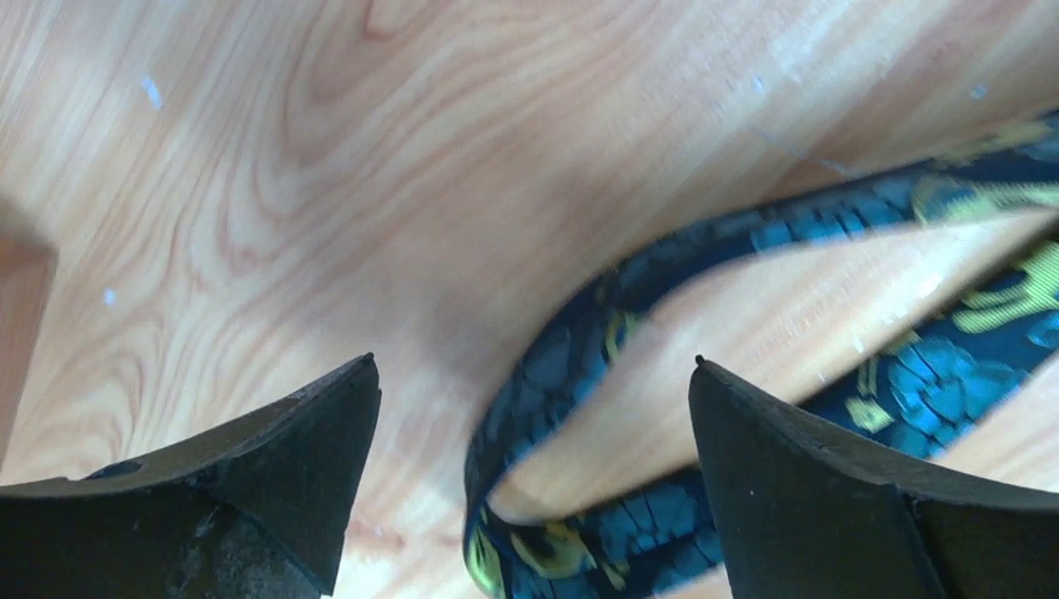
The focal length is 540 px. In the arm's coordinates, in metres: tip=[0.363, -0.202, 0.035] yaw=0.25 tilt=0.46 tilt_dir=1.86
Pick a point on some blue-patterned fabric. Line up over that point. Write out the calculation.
Blue-patterned fabric: at (627, 549)
Where the gripper would land: (534, 349)
Offset right in the image ≈ 0.034 m
Offset up in the image ≈ -0.077 m
Image right, in the arm's axes = (cos(yaw), sin(yaw)) = (cos(0.25), sin(0.25)) = (0.969, 0.247)
Image up, in the arm's axes = (-sin(yaw), cos(yaw)) = (-0.247, 0.969)
Move = offset right × image right + offset up × image up = 0.034 × (0.969, 0.247) + (-0.077) × (-0.247, 0.969) = (0.052, -0.066) m
Target = tip + move = (0.363, -0.202) + (0.052, -0.066) = (0.415, -0.268) m
Length of the move = √(0.052² + (-0.066)²) = 0.084 m
Already lined up (within 0.02 m)? 0.084 ≥ 0.02, so no
